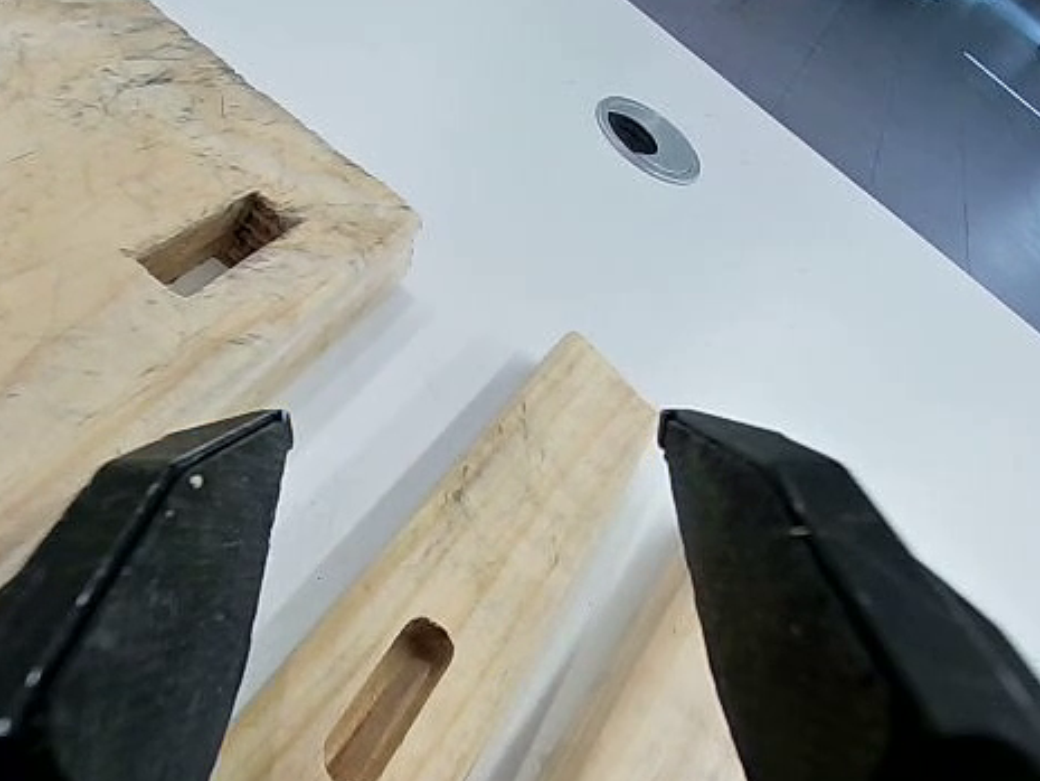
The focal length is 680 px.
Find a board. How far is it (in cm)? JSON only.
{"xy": [343, 766], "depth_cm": 10.8}
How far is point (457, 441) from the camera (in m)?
0.18
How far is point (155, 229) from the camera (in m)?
0.14
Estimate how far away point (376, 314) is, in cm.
18.8
